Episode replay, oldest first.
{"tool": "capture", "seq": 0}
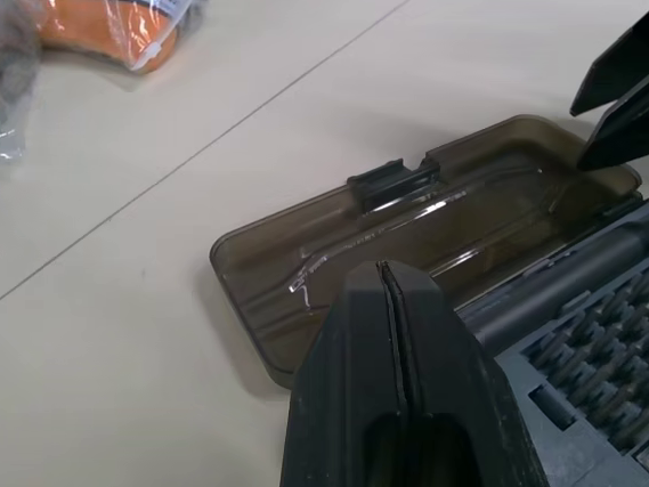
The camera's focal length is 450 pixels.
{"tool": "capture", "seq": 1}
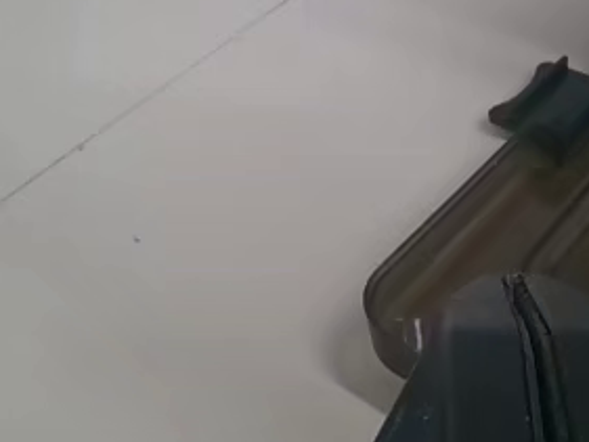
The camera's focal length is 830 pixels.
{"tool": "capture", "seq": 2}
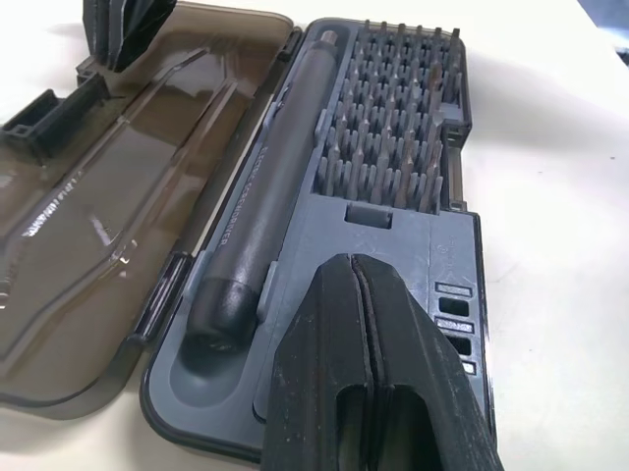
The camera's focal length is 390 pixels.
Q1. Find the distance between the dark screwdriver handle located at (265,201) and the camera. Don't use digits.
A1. One hundred seven millimetres.

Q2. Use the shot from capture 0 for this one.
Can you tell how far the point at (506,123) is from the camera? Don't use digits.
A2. Two hundred fifty-three millimetres.

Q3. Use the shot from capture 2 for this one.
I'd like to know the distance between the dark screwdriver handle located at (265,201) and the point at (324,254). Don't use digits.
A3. Twenty-two millimetres.

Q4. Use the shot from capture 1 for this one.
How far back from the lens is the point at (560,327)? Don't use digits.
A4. Seventy-three millimetres.

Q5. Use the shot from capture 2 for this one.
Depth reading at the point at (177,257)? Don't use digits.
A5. One hundred one millimetres.

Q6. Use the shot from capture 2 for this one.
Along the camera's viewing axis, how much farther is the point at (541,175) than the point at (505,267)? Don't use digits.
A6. Twenty-six millimetres.

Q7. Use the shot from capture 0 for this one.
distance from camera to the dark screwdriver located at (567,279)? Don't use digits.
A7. One hundred sixty-five millimetres.

